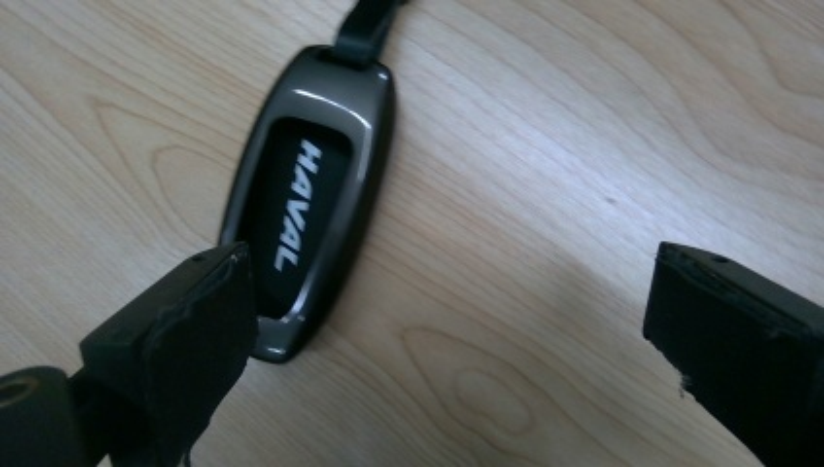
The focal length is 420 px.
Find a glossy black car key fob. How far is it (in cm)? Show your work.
Pixel: (313, 162)
Opposite edges: (245, 153), (376, 194)
Size in pixels = sqrt((376 - 245)^2 + (194 - 153)^2) = 137 px
True size: about 3.8 cm
Distance = focal length * true size / size in pixels = 420 * 3.8 / 137 = 11.6 cm
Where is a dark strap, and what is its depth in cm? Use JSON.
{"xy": [364, 30], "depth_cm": 11.9}
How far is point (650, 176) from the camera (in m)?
0.121
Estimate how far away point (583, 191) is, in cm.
12.3
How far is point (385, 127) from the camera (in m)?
0.117
